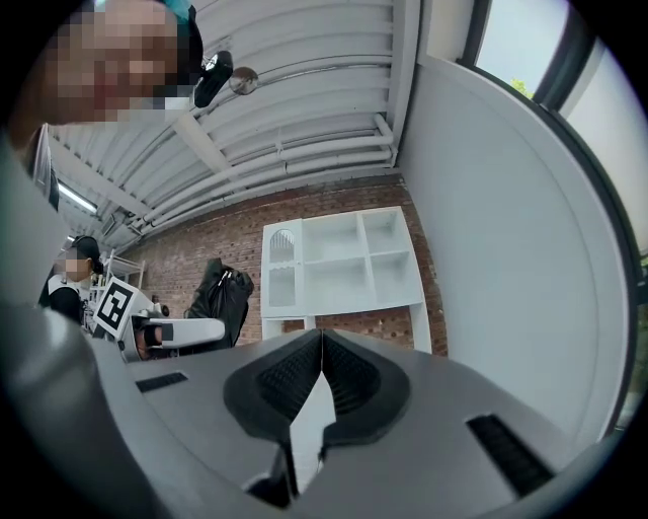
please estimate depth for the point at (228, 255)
Roughly 141.8 centimeters.
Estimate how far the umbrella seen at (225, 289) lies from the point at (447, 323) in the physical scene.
Looks like 137.7 centimeters.
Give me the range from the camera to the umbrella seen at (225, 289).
I'd say 17.8 centimeters.
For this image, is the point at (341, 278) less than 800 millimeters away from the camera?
No.
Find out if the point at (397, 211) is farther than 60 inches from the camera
No.
